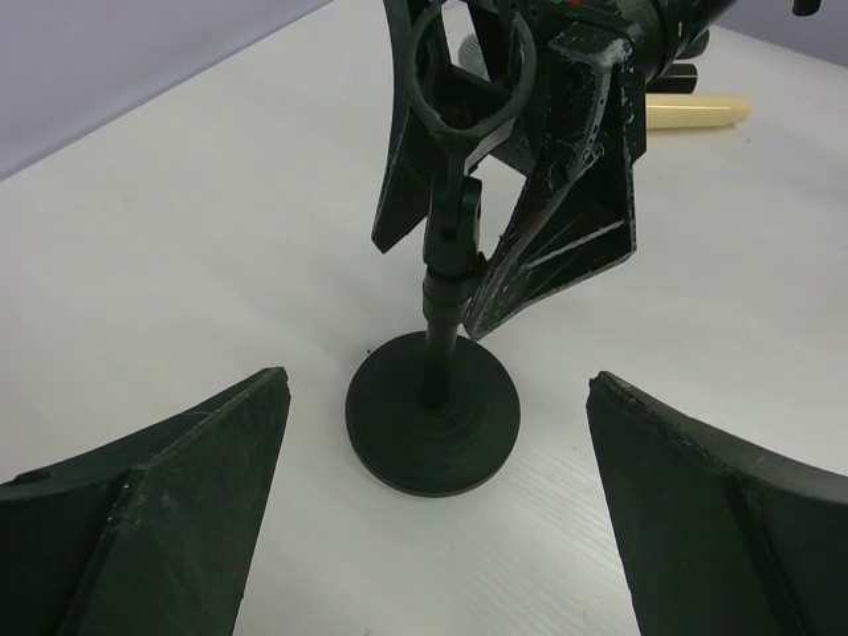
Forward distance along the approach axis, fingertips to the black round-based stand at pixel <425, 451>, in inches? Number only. 2.4
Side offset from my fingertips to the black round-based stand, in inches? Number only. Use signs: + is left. +0.2
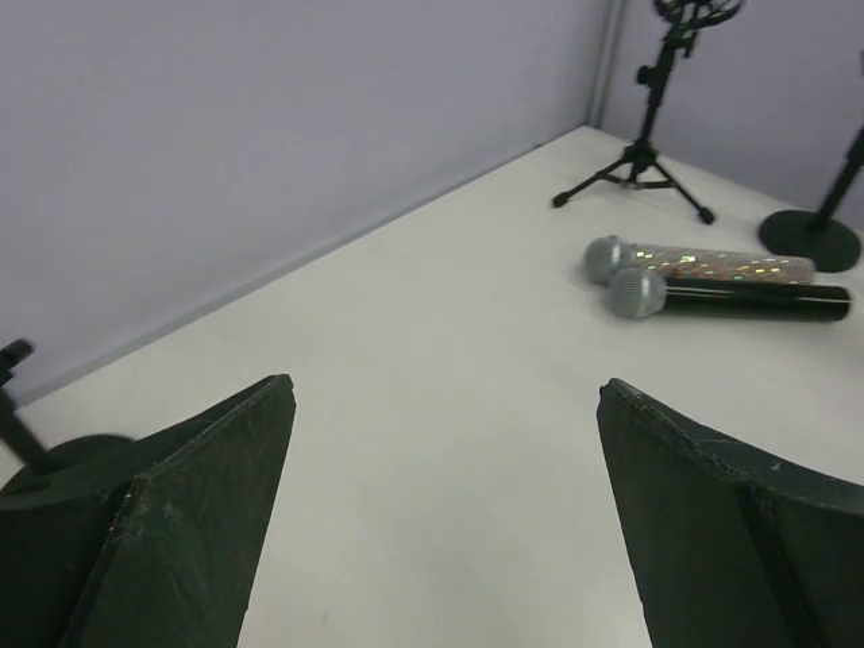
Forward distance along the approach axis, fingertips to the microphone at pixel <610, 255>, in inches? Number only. 12.6
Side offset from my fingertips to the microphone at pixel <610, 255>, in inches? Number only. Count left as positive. -6.8
